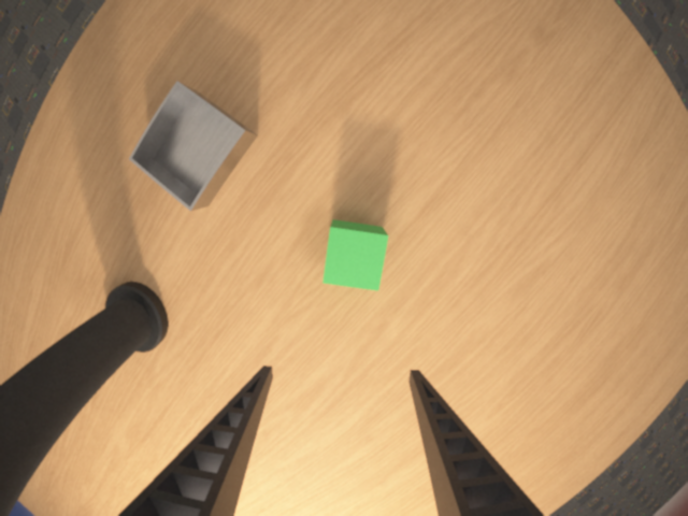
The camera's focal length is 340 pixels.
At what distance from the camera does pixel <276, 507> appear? It's 464 millimeters away.
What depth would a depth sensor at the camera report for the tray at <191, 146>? Looks like 329 millimeters.
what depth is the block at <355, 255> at Somewhere near 306 millimeters.
